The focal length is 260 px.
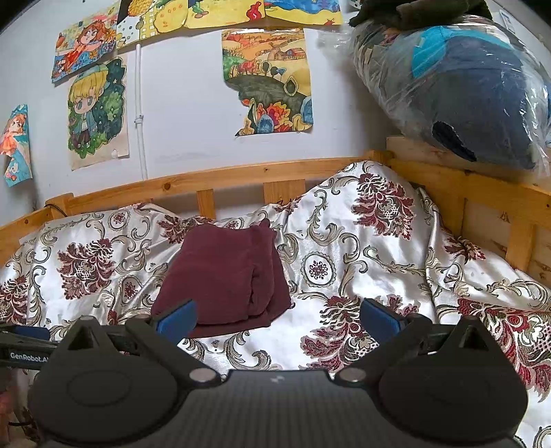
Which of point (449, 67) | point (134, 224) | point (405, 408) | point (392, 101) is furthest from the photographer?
point (134, 224)

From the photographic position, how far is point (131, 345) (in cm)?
7.3

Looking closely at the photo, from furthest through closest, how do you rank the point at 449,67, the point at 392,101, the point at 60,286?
the point at 392,101 → the point at 60,286 → the point at 449,67

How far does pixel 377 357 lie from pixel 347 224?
18.17 inches

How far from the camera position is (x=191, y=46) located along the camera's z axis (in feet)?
1.95

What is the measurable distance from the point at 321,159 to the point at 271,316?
0.49 metres

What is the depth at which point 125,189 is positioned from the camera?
654 mm

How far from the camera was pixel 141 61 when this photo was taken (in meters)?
0.58

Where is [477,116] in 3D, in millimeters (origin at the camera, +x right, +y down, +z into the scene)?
(296, -184, 261)

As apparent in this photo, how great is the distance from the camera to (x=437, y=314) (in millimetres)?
258

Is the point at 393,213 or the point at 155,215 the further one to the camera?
the point at 155,215

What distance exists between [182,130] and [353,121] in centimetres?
53.5

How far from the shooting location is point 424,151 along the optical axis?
1.769 ft

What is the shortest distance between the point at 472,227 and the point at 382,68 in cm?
40.6

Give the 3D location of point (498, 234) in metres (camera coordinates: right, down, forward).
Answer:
(0.407, -0.010, 0.343)

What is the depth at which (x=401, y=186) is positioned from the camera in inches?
21.33

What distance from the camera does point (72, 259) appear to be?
43.9cm

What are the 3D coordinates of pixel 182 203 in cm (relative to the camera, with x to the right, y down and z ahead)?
(-28.3, -10.6, 70.8)

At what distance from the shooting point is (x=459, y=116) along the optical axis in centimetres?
29.8

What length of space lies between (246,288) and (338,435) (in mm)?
344

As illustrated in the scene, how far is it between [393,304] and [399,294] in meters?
0.02

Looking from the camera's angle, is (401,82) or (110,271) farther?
(110,271)

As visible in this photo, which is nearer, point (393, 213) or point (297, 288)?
point (297, 288)
